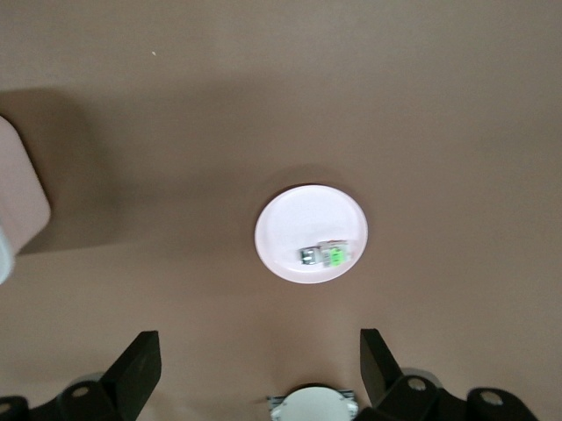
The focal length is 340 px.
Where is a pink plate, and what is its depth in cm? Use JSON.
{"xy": [299, 219], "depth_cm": 56.3}
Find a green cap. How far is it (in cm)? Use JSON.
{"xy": [324, 255], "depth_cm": 56.8}
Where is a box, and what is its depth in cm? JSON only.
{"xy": [19, 197], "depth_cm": 46.6}
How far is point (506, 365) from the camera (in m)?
0.72
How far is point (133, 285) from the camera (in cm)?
61.8
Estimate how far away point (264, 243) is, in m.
0.57
